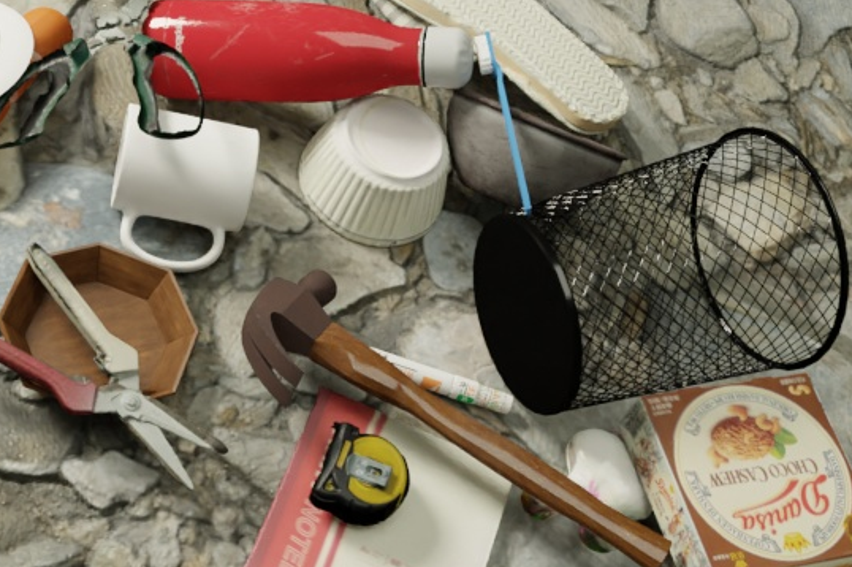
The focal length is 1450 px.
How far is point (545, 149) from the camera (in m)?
1.07
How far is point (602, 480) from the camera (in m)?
1.01
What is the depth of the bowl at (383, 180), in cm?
108.9
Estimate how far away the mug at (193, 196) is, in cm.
102.1
